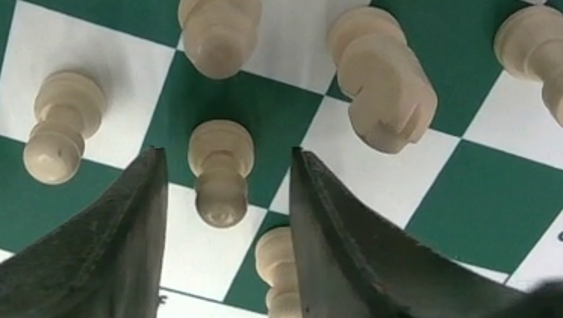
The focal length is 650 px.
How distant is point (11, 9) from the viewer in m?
0.138

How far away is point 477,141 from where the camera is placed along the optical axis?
0.167 meters

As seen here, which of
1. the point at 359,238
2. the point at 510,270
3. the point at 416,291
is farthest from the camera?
the point at 510,270

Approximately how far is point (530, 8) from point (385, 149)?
0.053 m

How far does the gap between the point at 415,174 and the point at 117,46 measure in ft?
0.269

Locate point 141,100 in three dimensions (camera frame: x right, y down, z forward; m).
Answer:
(-0.034, -0.014, 0.154)

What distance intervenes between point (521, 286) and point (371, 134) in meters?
0.102

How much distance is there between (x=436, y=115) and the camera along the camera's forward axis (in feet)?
0.531

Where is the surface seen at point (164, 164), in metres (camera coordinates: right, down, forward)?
(-0.026, 0.001, 0.143)

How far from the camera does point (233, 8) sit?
10.6cm

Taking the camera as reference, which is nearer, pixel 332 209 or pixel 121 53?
pixel 332 209

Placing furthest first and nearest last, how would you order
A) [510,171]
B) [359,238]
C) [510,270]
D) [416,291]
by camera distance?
[510,270] → [510,171] → [359,238] → [416,291]

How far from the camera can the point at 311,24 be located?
0.145m

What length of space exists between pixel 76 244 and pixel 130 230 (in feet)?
0.034

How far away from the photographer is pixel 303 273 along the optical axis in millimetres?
135

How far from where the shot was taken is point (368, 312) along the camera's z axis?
2.77 inches

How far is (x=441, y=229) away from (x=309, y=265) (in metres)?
0.072

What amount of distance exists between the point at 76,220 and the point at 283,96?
0.067m

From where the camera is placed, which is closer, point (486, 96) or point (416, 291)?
point (416, 291)

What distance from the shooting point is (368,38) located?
0.133 meters

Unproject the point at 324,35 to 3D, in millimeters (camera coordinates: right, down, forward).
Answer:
(10, -28, 147)

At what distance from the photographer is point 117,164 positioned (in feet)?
0.539

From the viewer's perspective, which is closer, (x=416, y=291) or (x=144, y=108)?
(x=416, y=291)
